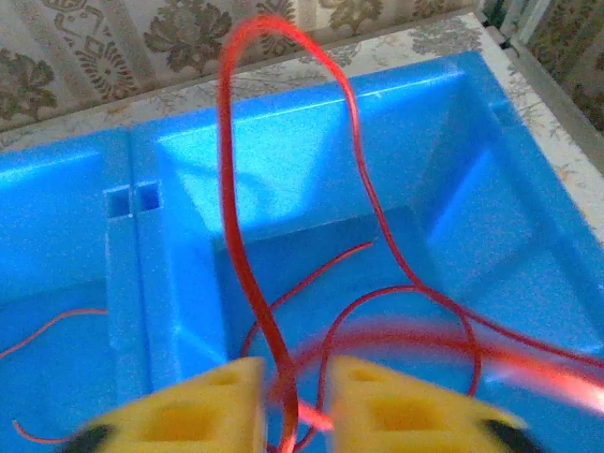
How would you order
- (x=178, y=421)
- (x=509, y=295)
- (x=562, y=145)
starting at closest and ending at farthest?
(x=178, y=421), (x=509, y=295), (x=562, y=145)

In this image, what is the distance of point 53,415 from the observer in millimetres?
220

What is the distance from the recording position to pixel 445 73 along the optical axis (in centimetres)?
17.5

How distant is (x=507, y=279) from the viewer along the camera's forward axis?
0.601ft

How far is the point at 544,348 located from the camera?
0.547 ft

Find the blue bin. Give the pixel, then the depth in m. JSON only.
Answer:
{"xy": [298, 143], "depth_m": 0.186}

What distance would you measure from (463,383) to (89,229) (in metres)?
0.208

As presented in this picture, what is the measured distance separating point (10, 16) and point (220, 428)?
319 mm

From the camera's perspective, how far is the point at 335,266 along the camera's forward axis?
254 millimetres

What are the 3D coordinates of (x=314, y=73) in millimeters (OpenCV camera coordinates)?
(10, -121, 330)

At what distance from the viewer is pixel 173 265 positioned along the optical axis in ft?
0.467

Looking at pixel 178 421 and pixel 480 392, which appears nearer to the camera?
pixel 178 421

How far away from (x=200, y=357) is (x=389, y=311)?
0.127 m

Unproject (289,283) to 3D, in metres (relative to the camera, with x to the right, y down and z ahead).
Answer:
(-0.008, 0.034, 0.250)

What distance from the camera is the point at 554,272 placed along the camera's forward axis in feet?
0.502

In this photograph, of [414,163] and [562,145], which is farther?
[562,145]

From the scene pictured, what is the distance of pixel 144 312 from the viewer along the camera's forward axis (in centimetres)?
13.4

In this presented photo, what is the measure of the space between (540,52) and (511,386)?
0.320m
